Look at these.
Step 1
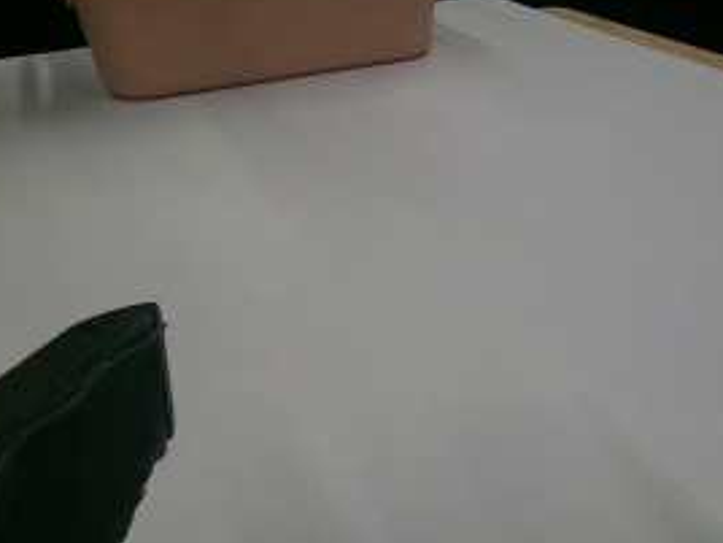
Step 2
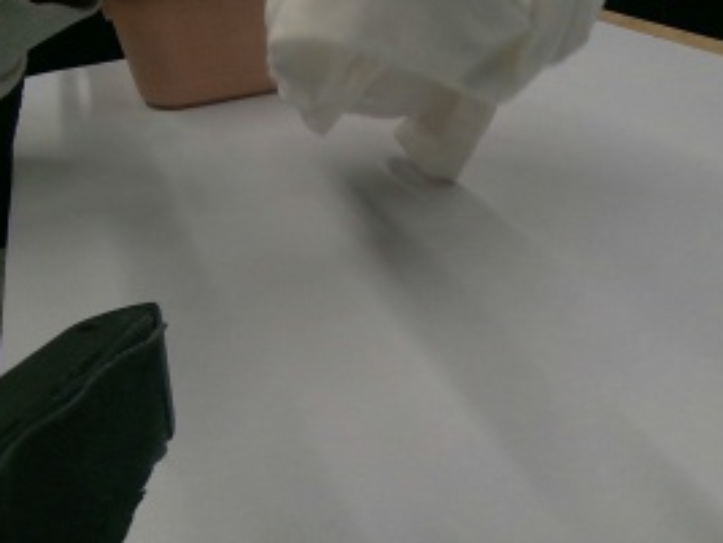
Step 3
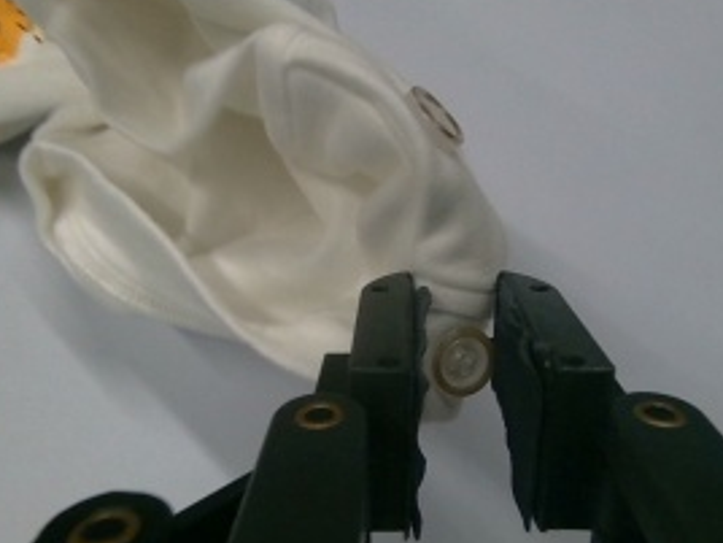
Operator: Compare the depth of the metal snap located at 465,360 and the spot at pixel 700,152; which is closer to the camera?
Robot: The metal snap located at 465,360.
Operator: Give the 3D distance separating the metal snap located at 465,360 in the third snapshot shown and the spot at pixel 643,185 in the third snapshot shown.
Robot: 0.110 metres.
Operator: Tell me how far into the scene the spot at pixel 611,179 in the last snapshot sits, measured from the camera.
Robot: 0.175 metres.
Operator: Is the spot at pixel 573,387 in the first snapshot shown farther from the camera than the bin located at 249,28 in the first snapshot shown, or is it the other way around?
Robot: The bin located at 249,28 in the first snapshot shown.
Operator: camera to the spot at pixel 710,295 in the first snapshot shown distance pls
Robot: 0.208 metres.
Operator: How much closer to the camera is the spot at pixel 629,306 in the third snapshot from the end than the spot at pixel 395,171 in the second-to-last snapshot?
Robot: 0.101 metres.
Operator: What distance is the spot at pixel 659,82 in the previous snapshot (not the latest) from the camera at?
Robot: 0.396 metres.
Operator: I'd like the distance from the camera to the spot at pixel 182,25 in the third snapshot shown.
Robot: 0.156 metres.
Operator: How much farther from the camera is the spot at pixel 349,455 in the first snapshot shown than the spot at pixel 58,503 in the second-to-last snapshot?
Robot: 0.098 metres.
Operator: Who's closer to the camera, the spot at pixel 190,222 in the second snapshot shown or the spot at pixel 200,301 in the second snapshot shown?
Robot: The spot at pixel 200,301 in the second snapshot shown.
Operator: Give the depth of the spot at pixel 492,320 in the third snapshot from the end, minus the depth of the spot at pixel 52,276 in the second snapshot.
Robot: -0.050 metres.
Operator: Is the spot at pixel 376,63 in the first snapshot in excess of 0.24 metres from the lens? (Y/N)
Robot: Y.
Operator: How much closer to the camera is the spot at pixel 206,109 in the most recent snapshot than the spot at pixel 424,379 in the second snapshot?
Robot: 0.049 metres.
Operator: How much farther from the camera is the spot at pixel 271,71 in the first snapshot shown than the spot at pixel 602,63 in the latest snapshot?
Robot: 0.221 metres.
